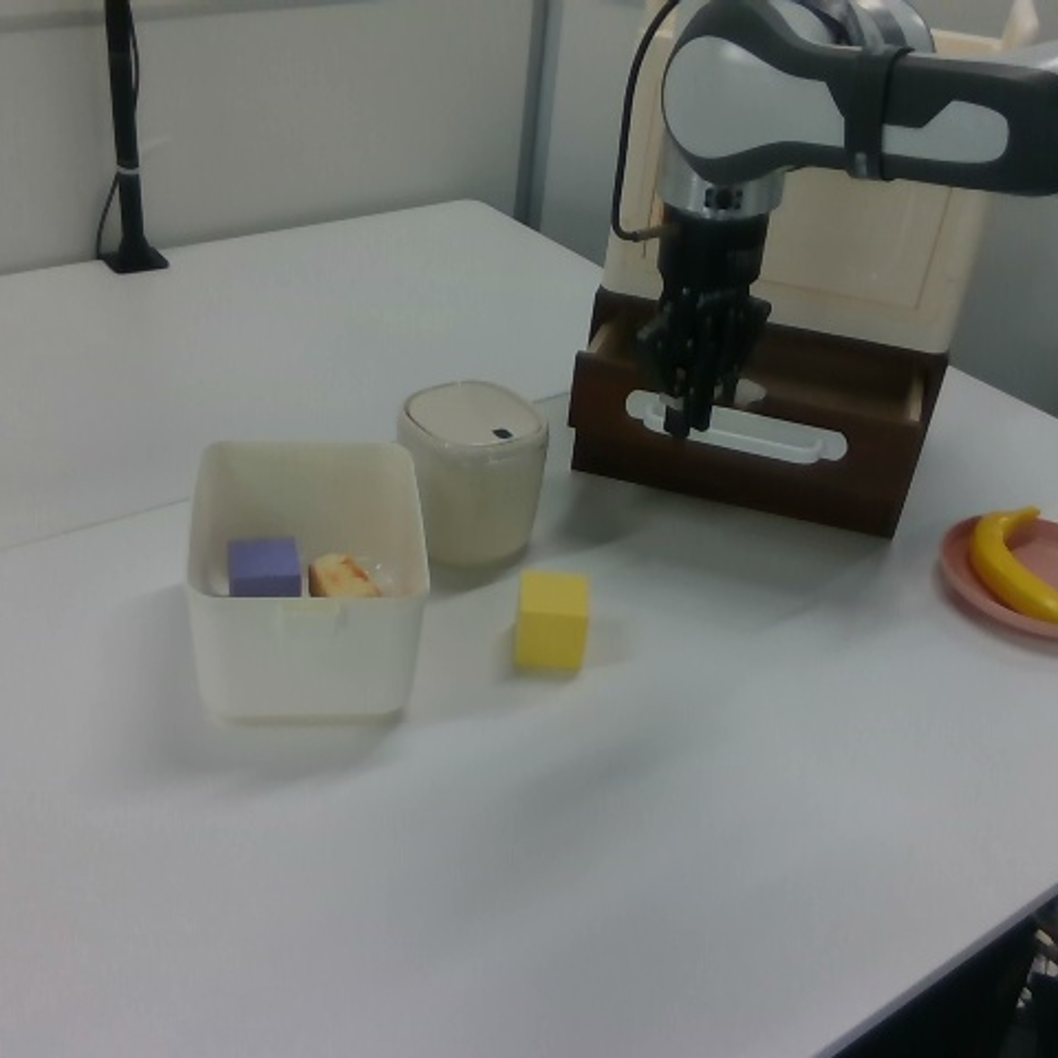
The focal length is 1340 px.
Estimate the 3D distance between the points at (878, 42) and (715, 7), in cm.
9.9
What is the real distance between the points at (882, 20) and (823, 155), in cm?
12.3
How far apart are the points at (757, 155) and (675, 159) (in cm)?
15.5
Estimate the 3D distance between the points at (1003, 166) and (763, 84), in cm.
14.0
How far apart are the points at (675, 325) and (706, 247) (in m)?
0.061
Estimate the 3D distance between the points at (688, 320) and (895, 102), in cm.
28.9
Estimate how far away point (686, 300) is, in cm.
94.6
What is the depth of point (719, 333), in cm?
98.6
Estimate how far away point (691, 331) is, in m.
0.964
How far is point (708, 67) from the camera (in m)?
0.745
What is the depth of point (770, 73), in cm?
72.6
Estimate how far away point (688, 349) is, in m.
0.974
